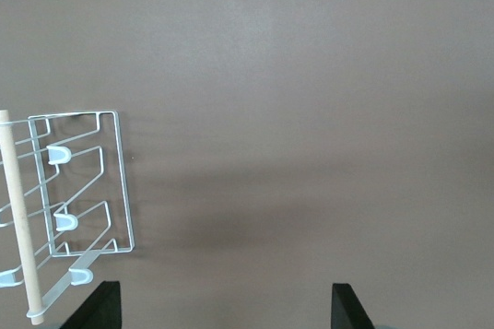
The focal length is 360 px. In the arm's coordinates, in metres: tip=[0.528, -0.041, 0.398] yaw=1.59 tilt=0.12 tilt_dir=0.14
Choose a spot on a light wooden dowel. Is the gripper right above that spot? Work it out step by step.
Light wooden dowel: pixel (1, 116)
Where the gripper would land: (240, 140)
Error right in the image ≈ -0.247 m
Error up in the image ≈ 0.061 m
Image right, in the arm's axes = (cos(yaw), sin(yaw)) = (cos(1.59), sin(1.59)) = (-0.019, 1.000)
Image up, in the arm's axes = (-sin(yaw), cos(yaw)) = (-1.000, -0.019)
Move = error right * image right + error up * image up = -0.247 * (-0.019, 1.000) + 0.061 * (-1.000, -0.019) = (-0.056, -0.248) m
Goal = tip + move = (0.528, -0.041) + (-0.056, -0.248) = (0.472, -0.289) m
Length of the move = sqrt((-0.056)^2 + (-0.248)^2) = 0.254 m
Lined up (within 0.02 m)? 0.254 >= 0.02, so no
